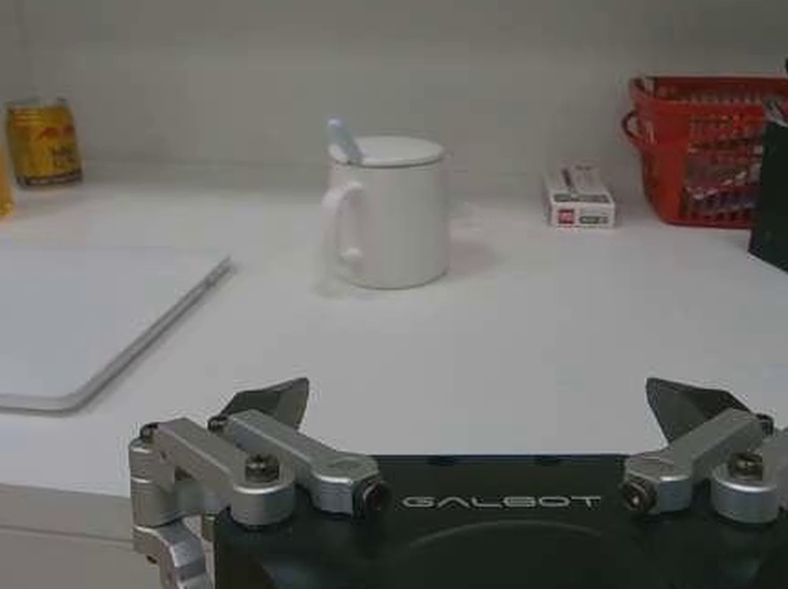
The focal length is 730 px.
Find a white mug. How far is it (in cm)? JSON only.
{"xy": [388, 210], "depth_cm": 50.0}
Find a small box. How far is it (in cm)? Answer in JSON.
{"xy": [581, 200], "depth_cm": 65.2}
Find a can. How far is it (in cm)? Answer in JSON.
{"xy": [41, 140], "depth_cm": 73.4}
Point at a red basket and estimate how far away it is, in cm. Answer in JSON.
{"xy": [706, 144], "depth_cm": 61.1}
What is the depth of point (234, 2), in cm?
80.6
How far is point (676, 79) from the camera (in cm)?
75.5
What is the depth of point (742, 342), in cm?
44.5
